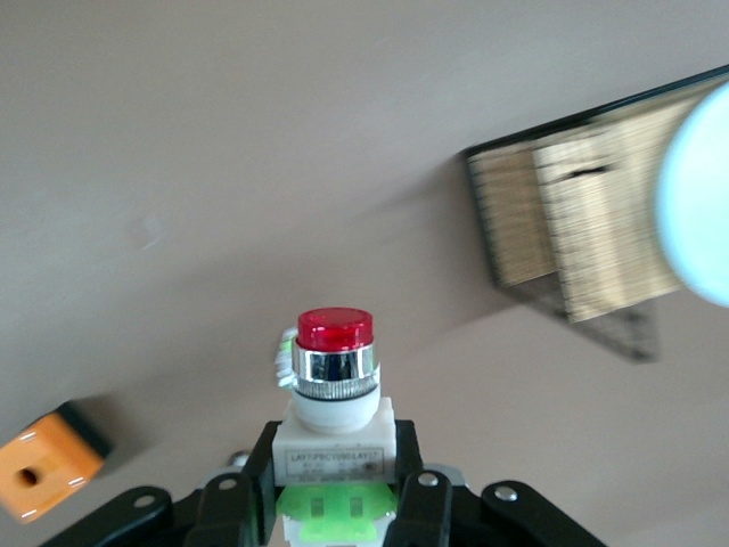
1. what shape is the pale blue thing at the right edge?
round, partly cut off
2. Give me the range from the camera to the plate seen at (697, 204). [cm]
33.9 cm
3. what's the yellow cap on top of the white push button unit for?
the cap on the white unit is actually red, not yellow.
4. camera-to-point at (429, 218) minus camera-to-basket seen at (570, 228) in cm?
14.7 cm
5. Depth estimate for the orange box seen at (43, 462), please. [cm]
42.9 cm
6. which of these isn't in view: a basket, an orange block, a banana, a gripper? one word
banana
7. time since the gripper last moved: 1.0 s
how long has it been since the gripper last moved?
1.0 s
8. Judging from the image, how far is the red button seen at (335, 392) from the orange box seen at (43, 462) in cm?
45.2 cm
